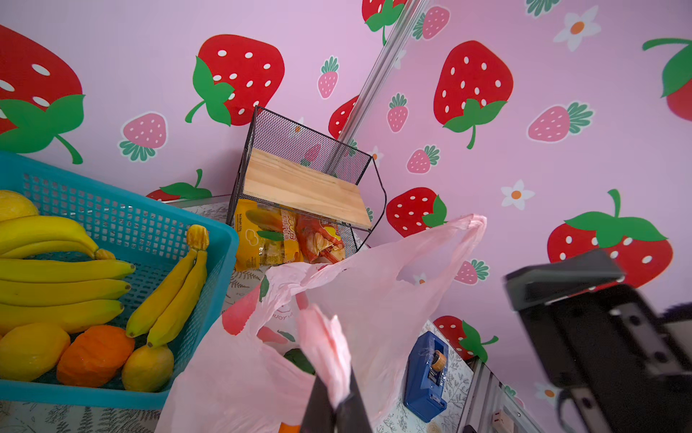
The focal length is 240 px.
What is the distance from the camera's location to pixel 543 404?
0.614m

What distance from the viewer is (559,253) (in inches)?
20.98

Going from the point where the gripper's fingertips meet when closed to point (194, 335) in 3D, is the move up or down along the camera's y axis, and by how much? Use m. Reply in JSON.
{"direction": "down", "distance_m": 0.085}

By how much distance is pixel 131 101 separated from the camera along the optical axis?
1.286 feet

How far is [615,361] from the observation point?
15.5cm

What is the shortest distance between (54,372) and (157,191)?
33.9 centimetres

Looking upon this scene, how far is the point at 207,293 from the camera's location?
0.380m

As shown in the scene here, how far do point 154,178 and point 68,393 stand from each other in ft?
1.267

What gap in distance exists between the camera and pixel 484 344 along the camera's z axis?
0.677 m

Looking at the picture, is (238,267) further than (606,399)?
Yes

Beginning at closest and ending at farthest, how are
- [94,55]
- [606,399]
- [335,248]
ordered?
[606,399], [94,55], [335,248]

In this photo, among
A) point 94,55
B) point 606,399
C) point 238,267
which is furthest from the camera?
point 238,267

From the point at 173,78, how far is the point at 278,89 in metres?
0.212

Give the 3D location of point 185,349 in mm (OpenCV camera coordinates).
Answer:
(-207, 156, 332)

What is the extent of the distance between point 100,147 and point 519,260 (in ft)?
2.895

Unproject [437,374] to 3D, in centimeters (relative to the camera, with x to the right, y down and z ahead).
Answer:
(21.6, 29.4, 51.4)

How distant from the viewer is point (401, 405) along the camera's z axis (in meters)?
0.492

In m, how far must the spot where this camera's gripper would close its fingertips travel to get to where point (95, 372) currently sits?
0.346

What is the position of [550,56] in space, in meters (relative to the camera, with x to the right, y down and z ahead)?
(0.429, -0.319, 0.484)

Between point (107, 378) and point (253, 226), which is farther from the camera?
point (253, 226)

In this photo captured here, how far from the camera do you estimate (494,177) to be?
582 mm

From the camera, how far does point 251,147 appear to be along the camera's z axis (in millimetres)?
496

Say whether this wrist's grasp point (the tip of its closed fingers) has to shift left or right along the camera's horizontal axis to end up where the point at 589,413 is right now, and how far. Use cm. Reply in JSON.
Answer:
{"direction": "right", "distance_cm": 16.5}

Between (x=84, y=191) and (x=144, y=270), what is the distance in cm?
14.2

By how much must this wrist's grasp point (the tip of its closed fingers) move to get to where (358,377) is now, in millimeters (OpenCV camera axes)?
(15, 40, 63)

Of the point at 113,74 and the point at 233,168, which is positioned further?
the point at 233,168

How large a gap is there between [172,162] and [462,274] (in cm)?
75.9
